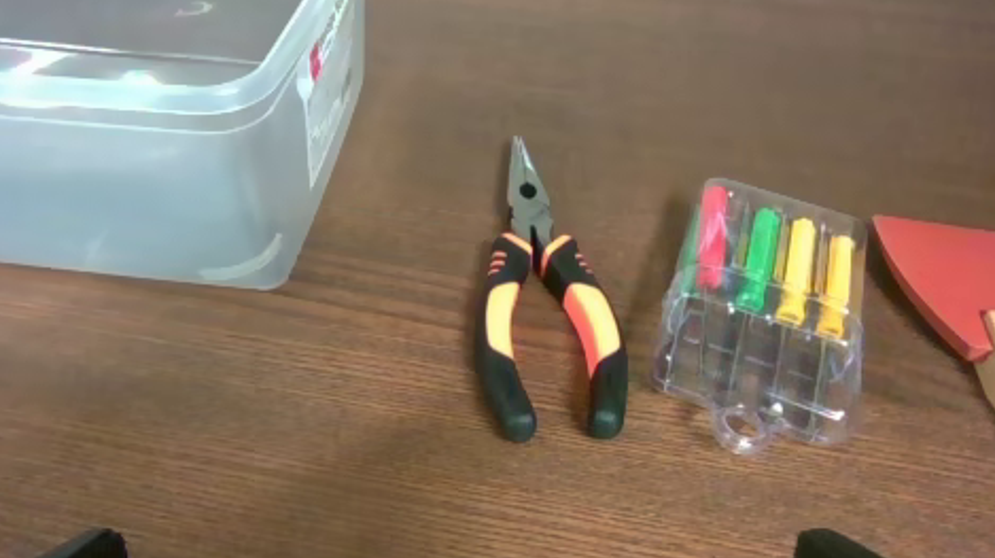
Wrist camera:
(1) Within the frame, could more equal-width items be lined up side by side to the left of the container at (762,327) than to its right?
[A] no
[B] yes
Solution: [B]
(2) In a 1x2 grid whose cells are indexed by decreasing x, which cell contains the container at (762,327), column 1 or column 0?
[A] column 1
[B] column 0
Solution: [B]
